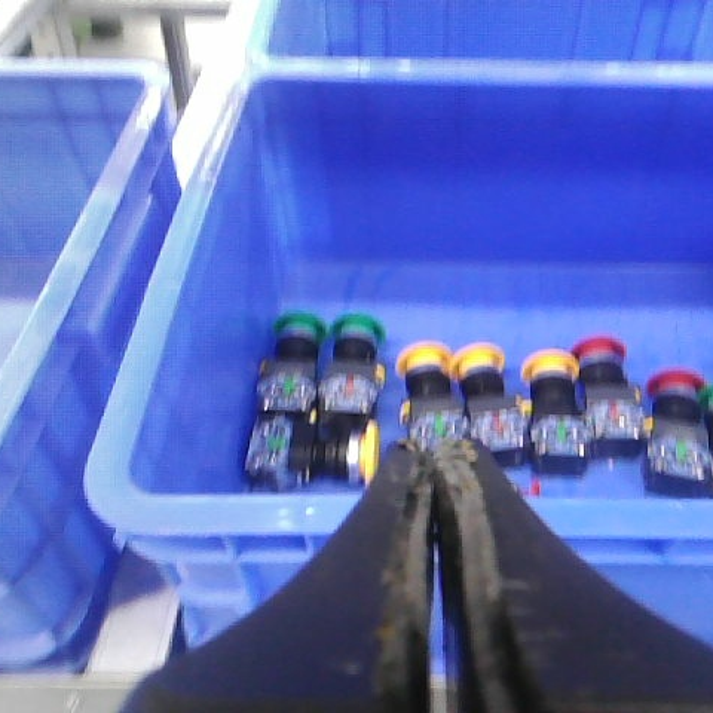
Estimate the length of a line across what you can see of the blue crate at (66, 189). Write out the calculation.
Real size ≈ 34.8 cm
Edge pixels: (66, 67), (66, 667)
Apparent size = 667 - 67 = 600 px
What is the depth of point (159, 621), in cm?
37.1
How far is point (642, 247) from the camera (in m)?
0.566
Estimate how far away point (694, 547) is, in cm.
27.1
